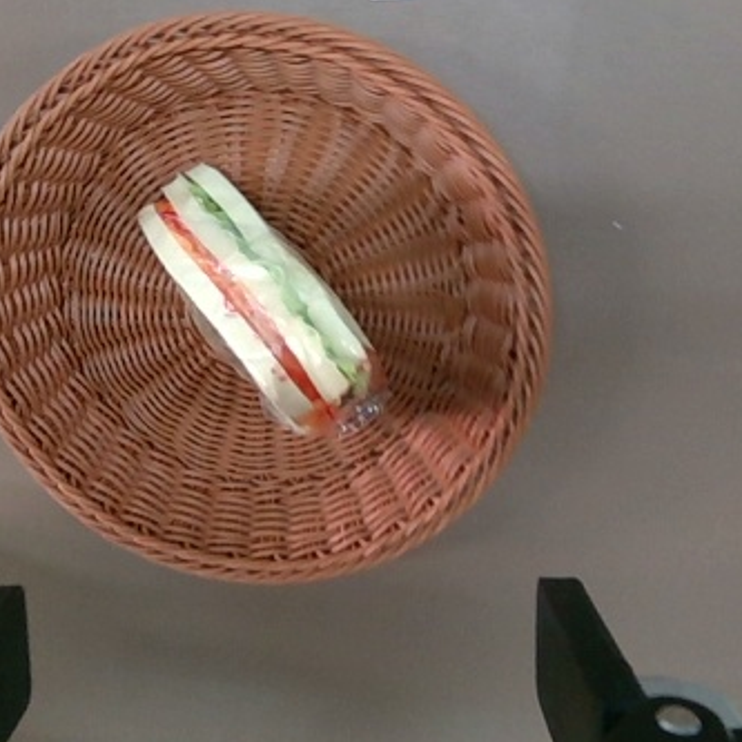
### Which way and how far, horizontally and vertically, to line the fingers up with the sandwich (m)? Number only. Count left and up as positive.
(+0.021, +0.007)

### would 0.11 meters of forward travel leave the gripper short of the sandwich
Yes.

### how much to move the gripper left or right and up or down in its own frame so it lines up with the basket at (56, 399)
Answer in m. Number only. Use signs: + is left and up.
(+0.141, -0.065)

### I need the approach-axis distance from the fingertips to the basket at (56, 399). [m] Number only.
0.301

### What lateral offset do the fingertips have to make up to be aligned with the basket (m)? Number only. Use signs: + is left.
+0.141

